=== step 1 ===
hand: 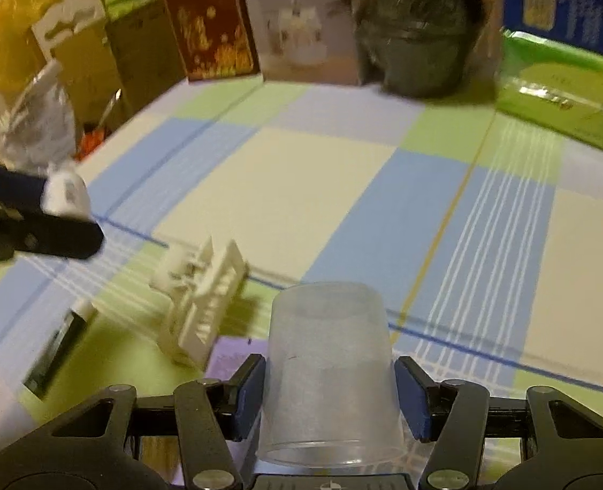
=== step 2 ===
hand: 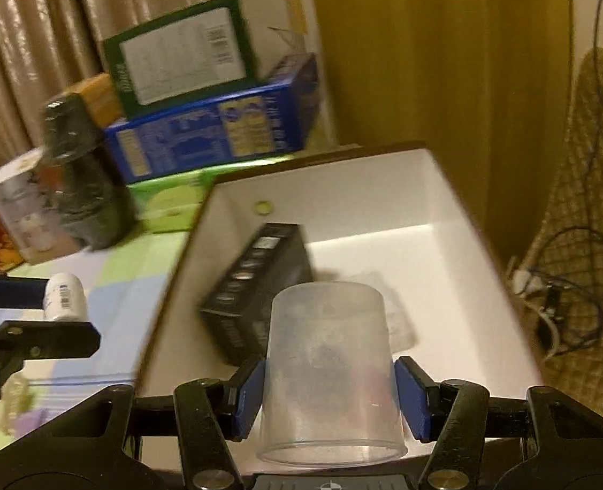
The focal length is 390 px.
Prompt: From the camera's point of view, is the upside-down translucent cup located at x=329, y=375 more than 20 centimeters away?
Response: no

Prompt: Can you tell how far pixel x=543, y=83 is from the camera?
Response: 64.5 centimeters

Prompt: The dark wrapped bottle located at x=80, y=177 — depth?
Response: 54.5 centimeters

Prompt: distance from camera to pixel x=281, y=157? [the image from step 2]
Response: 50.5 centimeters

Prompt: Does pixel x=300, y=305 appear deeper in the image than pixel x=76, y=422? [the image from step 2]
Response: yes

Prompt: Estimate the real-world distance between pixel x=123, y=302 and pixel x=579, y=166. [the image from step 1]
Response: 39.9 centimeters

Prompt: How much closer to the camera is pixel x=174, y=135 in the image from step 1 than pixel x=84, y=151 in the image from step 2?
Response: 7.6 centimeters

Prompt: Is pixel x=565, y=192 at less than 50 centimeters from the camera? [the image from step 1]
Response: yes

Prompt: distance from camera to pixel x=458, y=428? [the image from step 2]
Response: 6.9 centimeters

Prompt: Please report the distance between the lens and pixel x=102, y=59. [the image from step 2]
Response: 132.1 centimeters

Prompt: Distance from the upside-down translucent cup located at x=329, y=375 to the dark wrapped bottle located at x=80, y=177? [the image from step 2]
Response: 56.8 centimeters

